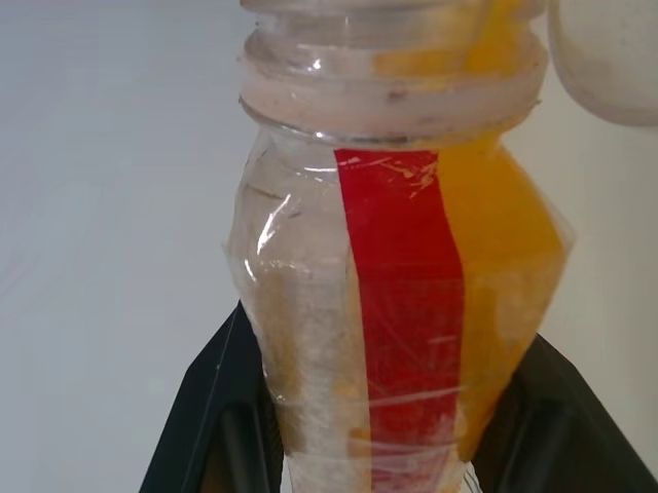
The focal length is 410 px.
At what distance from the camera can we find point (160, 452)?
56 mm

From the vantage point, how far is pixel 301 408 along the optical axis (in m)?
0.067

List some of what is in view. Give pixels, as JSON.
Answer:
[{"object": "bottle", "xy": [401, 309]}]

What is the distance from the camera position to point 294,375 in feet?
0.215

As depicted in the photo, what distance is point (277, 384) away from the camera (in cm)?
6.9

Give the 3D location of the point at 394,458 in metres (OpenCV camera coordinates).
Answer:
(0.010, 0.035, 0.066)

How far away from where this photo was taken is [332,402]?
2.50 inches

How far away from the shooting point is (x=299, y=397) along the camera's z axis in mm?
66

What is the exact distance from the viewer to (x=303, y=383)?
2.55 inches

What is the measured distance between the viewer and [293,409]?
0.222 feet

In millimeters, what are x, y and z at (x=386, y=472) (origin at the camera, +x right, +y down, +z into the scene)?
(9, 38, 67)

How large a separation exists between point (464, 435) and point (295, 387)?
2.9 centimetres
